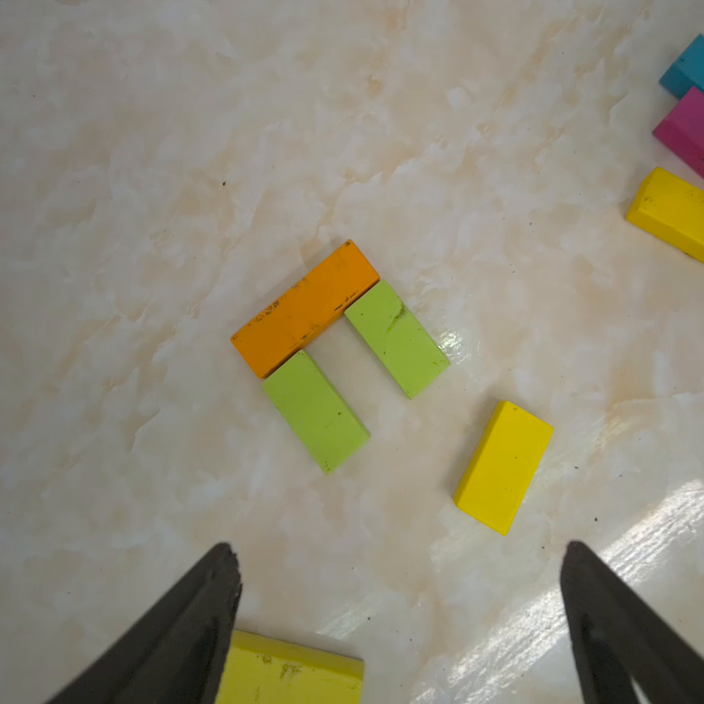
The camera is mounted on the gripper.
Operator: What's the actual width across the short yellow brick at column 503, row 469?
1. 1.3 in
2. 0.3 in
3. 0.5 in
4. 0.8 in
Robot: 1
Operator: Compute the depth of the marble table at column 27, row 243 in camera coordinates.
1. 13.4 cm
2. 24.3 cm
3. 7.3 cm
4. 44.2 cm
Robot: 2
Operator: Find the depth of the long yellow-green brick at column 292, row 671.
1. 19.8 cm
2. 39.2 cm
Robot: 1
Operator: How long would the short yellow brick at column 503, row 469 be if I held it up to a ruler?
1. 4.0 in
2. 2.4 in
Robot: 2
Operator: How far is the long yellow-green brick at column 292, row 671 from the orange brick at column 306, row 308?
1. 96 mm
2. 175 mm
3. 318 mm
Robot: 2
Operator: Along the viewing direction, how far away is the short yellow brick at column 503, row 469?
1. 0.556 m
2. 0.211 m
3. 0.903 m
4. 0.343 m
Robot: 2
